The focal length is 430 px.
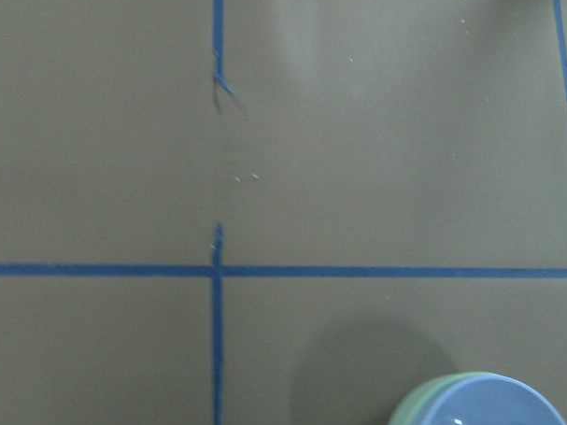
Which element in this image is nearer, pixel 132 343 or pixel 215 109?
pixel 132 343

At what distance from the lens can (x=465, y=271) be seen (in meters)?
0.417

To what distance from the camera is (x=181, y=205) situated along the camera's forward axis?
0.375m

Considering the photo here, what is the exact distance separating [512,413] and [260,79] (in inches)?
14.41

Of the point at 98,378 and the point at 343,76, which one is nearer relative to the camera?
the point at 98,378

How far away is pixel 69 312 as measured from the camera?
0.343 m

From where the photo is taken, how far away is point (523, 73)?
47.6 cm

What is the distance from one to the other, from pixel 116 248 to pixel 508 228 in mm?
373

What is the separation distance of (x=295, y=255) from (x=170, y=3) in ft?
0.861

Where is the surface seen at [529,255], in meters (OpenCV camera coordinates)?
(0.247, 0.043, 0.434)

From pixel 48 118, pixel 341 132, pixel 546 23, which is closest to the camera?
pixel 48 118

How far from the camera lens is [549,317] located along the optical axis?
16.76 inches

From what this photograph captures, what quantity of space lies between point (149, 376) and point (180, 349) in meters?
0.031

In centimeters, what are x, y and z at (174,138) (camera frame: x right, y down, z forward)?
(-9.7, -6.5, 38.5)

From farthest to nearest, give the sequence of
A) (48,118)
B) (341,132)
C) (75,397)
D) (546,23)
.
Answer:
(546,23) > (341,132) > (48,118) > (75,397)

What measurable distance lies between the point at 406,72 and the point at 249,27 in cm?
16.5

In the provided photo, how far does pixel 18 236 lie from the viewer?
13.64 inches

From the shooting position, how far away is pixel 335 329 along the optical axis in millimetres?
381

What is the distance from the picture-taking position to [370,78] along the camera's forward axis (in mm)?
436

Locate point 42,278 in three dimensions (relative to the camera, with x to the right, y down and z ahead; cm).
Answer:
(-19.0, 5.2, 34.4)

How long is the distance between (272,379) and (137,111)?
0.847 ft

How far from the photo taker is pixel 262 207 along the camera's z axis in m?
0.390

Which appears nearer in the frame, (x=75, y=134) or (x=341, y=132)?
(x=75, y=134)
